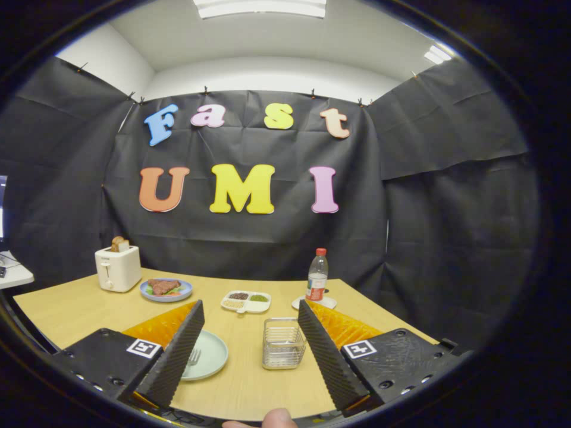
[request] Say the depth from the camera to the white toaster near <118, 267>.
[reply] 41.6cm.
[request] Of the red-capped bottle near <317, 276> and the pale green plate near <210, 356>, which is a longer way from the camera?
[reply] Probably the red-capped bottle.
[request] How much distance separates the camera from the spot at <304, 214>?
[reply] Approximately 103.4cm.
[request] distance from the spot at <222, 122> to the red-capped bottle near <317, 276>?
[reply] Looks like 111.7cm.
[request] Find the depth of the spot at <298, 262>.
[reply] 99.9cm, roughly.
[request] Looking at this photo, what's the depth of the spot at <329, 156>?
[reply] It's 111.4cm away.
